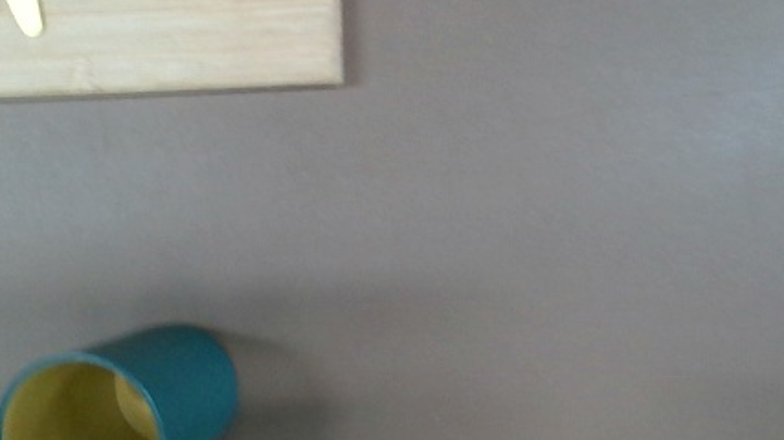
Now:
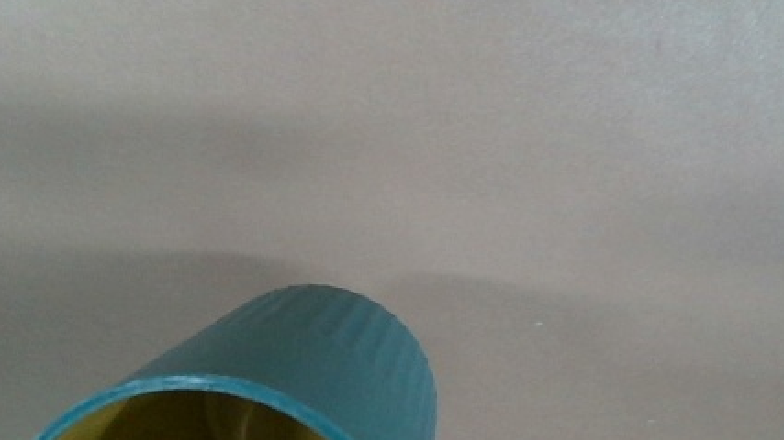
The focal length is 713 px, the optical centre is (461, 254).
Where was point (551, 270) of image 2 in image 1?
[432, 376]
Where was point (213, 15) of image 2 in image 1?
[185, 240]
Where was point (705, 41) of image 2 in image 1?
[506, 202]
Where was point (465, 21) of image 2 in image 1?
[341, 217]
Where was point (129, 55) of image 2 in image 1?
[138, 273]
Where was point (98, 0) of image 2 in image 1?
[117, 243]
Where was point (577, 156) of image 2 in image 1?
[433, 294]
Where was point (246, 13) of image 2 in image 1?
[205, 236]
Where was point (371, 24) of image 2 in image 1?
[282, 230]
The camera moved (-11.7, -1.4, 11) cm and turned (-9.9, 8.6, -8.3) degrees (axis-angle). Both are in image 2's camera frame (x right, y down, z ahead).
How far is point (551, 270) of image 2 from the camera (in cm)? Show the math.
Same point in image 1: (432, 376)
Lens distortion: small
With the camera's turn undone = (432, 376) rotated by (9.9, -8.6, 8.3) degrees = (316, 240)
Disparity in x = 316 - 551 = -235 px
Pixels from centre = 316 - 461 = -145 px
Depth = (focal length × move right - pixels from centre × move ahead) / disparity = (713 × (-11.7) - (-145) × 11) / (-235) = (-8342.1 - (-1595)) / (-235) = -6747.1 / (-235) = 28.7 cm
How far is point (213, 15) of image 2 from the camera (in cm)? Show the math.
Same point in image 1: (185, 240)
Lens distortion: small
With the camera's turn undone = (185, 240) rotated by (9.9, -8.6, 8.3) degrees = (60, 57)
Disparity in x = 60 - 213 = -153 px
Pixels from centre = 60 - 461 = -401 px
Depth = (focal length × move right - pixels from centre × move ahead) / disparity = (713 × (-11.7) - (-401) × 11) / (-153) = (-8342.1 - (-4411)) / (-153) = -3931.1 / (-153) = 25.7 cm
